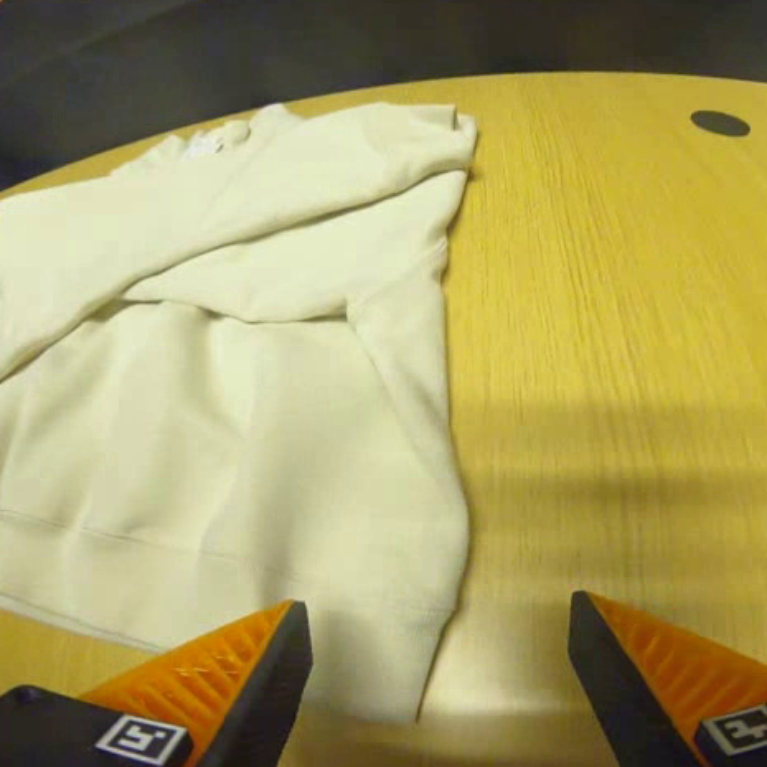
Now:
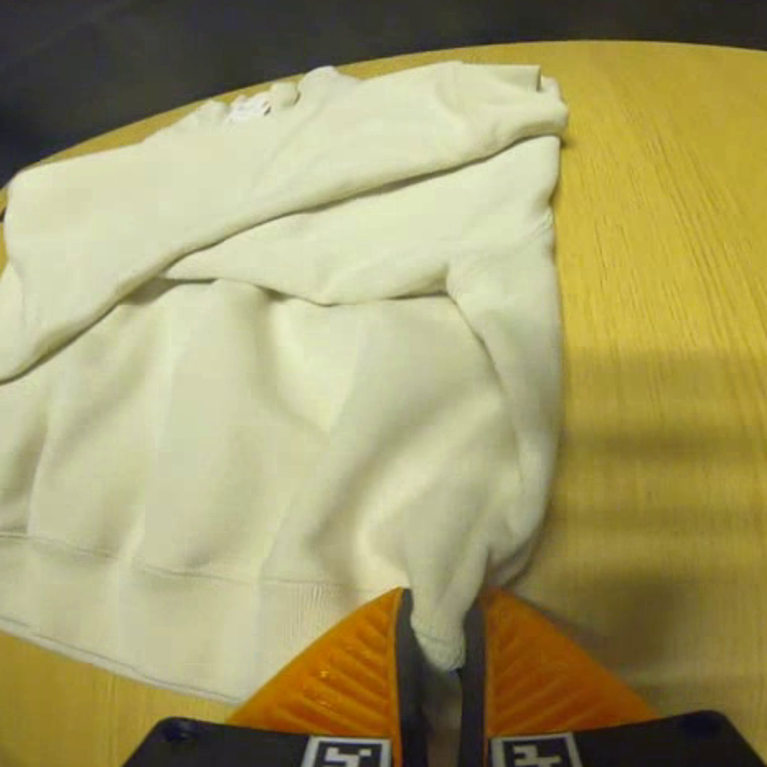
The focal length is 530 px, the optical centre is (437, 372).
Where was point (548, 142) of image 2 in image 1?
[454, 176]
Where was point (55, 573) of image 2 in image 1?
[19, 541]
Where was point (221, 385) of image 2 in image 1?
[163, 388]
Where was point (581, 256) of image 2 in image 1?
[468, 278]
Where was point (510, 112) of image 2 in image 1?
[421, 151]
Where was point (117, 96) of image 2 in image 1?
[90, 125]
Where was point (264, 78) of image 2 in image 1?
[223, 112]
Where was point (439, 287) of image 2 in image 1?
[342, 312]
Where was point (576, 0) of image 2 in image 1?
[509, 35]
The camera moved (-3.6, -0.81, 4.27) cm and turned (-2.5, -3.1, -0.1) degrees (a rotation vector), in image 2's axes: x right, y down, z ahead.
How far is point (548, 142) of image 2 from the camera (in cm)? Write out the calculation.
Match in image 1: (454, 176)
Lens distortion: too large to triangulate
Depth by eye ≈ 28.7 cm
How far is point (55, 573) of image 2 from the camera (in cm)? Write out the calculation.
Match in image 1: (19, 541)
Lens distortion: too large to triangulate
Depth by eye ≈ 16.8 cm
